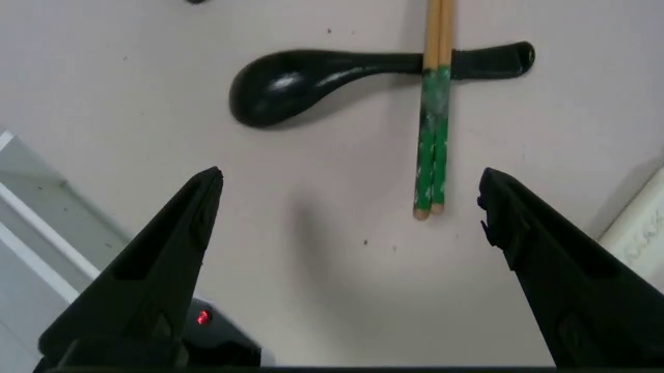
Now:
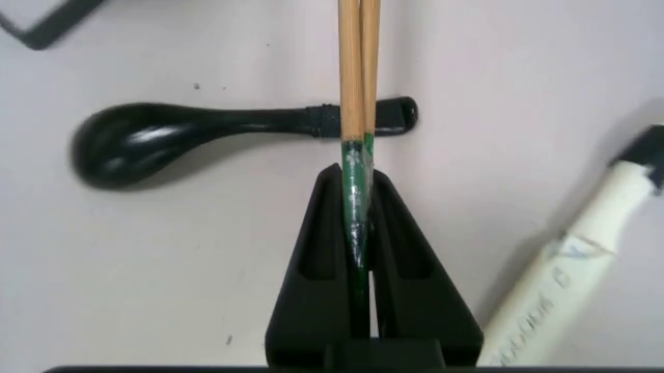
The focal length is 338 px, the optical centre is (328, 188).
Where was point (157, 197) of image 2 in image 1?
[290, 137]
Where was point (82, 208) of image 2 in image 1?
[229, 145]
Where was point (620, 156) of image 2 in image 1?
out of view
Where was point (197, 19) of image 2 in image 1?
out of view
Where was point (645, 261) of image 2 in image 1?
out of view
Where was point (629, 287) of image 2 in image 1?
out of view
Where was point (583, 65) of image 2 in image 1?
out of view
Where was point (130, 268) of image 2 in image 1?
[270, 195]
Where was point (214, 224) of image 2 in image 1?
[339, 160]
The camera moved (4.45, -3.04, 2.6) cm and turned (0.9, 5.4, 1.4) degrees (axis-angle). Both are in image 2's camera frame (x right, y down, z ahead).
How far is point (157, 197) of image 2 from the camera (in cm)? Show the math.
In image 1: (290, 137)
Lens distortion: small
With the camera's turn undone = (290, 137) rotated by (-0.9, -5.4, -1.4) degrees = (256, 143)
Parallax in x = 256 - 157 = 99 px
Pixels from centre = 256 - 328 = -72 px
Depth = (focal length * move right - pixels from centre * move ahead) / parallax = (338 * 4.45 - (-72) * 2.6) / 99 = (1504.1 - (-187.2)) / 99 = 1691.3 / 99 = 17.1 cm
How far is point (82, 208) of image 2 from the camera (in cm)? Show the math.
In image 1: (229, 145)
Lens distortion: small
With the camera's turn undone = (229, 145) rotated by (-0.9, -5.4, -1.4) degrees = (193, 152)
Parallax in x = 193 - 82 = 111 px
Pixels from centre = 193 - 328 = -135 px
Depth = (focal length * move right - pixels from centre * move ahead) / parallax = (338 * 4.45 - (-135) * 2.6) / 111 = (1504.1 - (-351)) / 111 = 1855.1 / 111 = 16.7 cm
